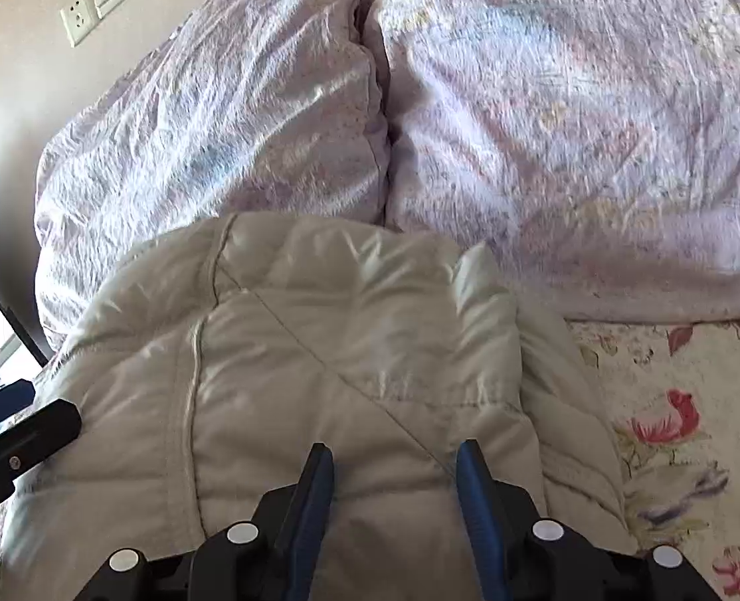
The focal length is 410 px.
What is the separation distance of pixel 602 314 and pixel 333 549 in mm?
213

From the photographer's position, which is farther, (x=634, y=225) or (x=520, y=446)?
(x=634, y=225)

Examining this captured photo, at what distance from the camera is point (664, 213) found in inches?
8.22

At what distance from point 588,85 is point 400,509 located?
0.249 metres

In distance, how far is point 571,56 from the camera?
0.650 ft

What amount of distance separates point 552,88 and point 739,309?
0.606ft

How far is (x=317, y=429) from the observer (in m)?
0.121

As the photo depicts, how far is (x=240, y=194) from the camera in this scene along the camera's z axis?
0.294 meters

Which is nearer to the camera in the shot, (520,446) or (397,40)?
(520,446)

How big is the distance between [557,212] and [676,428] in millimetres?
145

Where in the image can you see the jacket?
(296, 386)

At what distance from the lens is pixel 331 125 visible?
286mm

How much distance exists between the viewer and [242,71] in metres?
0.286

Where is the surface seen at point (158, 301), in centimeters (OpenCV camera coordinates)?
(-10.3, -0.2, 18.2)

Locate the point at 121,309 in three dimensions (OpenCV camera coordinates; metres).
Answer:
(-0.126, 0.001, 0.182)

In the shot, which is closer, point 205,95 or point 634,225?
point 634,225

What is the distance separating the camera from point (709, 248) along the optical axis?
0.194 meters

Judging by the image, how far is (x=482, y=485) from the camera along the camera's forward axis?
0.292ft
